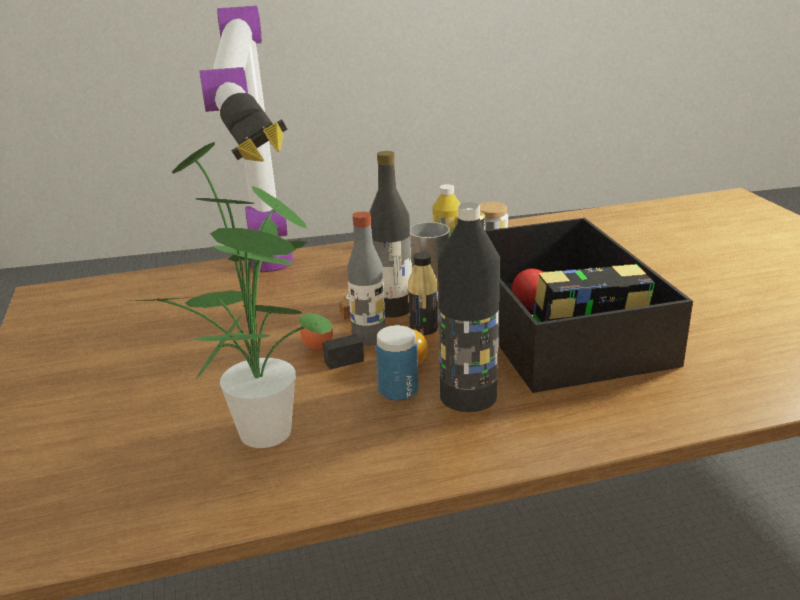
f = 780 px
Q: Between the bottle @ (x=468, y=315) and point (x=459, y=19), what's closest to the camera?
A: bottle @ (x=468, y=315)
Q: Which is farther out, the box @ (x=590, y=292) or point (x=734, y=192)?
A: point (x=734, y=192)
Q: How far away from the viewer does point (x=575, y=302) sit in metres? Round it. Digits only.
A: 1.2
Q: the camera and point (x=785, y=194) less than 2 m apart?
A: No
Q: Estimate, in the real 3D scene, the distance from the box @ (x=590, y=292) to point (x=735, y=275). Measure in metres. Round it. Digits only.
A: 0.5
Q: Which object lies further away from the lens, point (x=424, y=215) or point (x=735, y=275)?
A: point (x=424, y=215)
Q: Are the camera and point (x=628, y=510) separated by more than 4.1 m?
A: No
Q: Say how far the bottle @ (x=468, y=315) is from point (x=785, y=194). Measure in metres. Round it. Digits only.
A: 3.7
